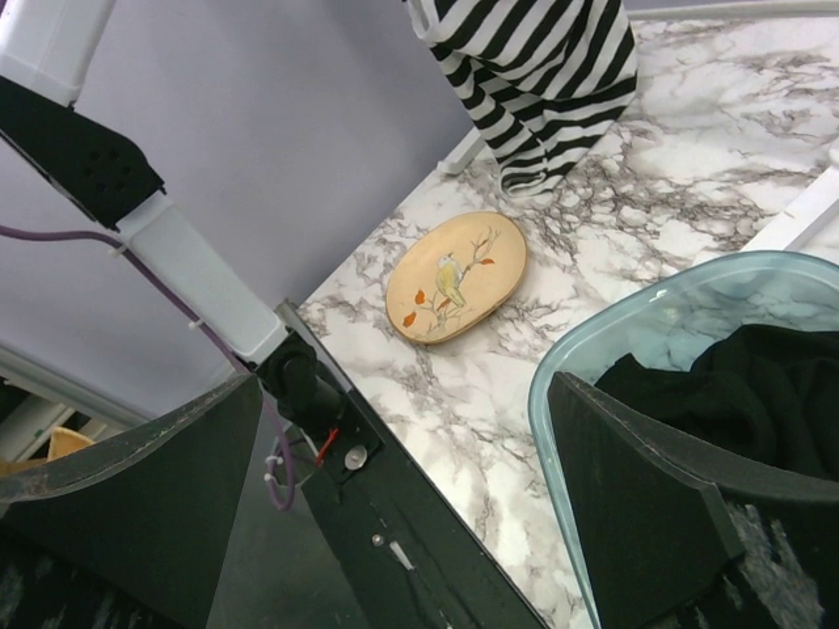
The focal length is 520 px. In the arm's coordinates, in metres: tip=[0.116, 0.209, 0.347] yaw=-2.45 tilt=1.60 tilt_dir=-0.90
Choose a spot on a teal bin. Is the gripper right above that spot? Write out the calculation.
Teal bin: pixel (665, 324)
Going straight down, the gripper lands at: (656, 614)
Offset right in the picture ≈ 0.078 m
Offset up in the picture ≈ 0.186 m
Picture right, in the arm's axes = (cos(yaw), sin(yaw)) = (cos(-2.45), sin(-2.45)) = (-0.770, -0.638)
Picture up, in the arm's axes = (-sin(yaw), cos(yaw)) = (0.638, -0.770)
Move = offset right × picture right + offset up × picture up = 0.078 × (-0.770, -0.638) + 0.186 × (0.638, -0.770) = (0.059, -0.193) m
Target = tip + move = (0.116, 0.209) + (0.059, -0.193) = (0.175, 0.016) m
Distance to move = √(0.059² + (-0.193)²) = 0.202 m
Lined up (within 0.02 m)? 0.202 ≥ 0.02, so no
